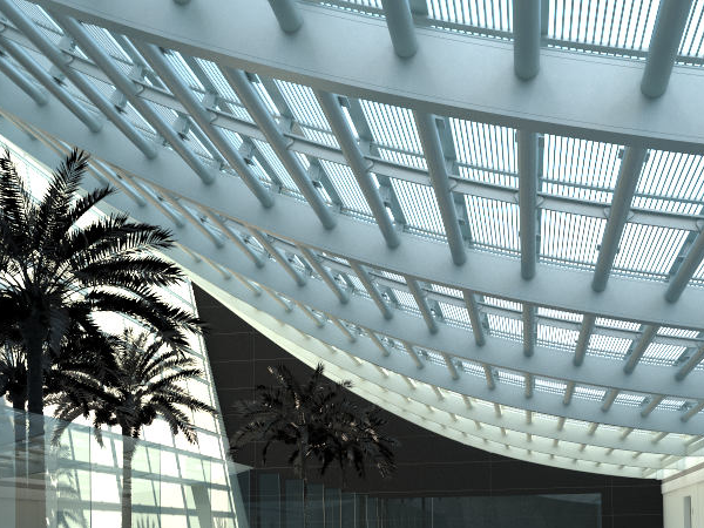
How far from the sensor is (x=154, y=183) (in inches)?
611

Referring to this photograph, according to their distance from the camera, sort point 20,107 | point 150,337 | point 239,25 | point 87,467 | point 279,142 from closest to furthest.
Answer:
point 239,25
point 279,142
point 87,467
point 20,107
point 150,337

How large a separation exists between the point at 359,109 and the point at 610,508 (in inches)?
1387

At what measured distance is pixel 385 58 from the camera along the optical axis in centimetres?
859

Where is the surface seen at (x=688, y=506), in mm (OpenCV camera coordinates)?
(12324, 8671, 36411)

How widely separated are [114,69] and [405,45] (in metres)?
4.71

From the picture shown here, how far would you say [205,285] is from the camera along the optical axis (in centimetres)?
3453

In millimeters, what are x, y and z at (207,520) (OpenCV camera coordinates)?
(-2860, 4938, 19576)

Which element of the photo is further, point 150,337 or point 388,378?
point 150,337

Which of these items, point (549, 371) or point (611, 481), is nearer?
point (549, 371)

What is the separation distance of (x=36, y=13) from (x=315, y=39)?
5.20 metres

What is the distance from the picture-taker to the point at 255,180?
14169mm

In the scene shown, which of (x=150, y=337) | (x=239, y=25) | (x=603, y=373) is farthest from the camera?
(x=150, y=337)

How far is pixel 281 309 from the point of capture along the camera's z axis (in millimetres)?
27489

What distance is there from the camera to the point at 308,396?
3354 centimetres

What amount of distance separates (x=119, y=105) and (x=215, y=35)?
5862 mm

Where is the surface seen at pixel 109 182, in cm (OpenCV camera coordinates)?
(-506, -163, 2244)

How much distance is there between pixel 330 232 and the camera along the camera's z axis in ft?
48.7

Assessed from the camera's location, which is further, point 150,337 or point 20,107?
point 150,337

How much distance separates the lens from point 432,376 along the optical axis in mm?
26346

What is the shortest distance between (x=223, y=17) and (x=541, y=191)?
4.09m

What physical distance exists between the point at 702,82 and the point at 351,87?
2.66 meters

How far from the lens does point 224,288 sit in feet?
91.6
